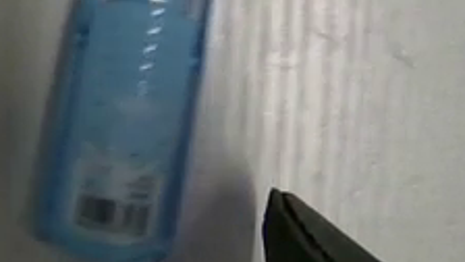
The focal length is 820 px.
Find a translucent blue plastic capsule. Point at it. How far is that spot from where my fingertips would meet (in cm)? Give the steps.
Where the fingertips would meet: pixel (105, 211), depth ≈ 14.9 cm
Translucent blue plastic capsule: pixel (135, 23), depth ≈ 14.7 cm
Forward = object depth - fingertip depth = 14.7 - 14.9 = -0.2 cm
Right of the fingertips ≈ 0.6 cm
Down from the fingertips ≈ -3.4 cm
Straight-line distance = sqrt(forward^2 + right^2 + down^2) = sqrt((-0.2)^2 + 0.6^2 + (-3.4)^2) = 3.5 cm
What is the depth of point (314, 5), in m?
0.16
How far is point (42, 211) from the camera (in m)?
0.15
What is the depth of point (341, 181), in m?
0.16
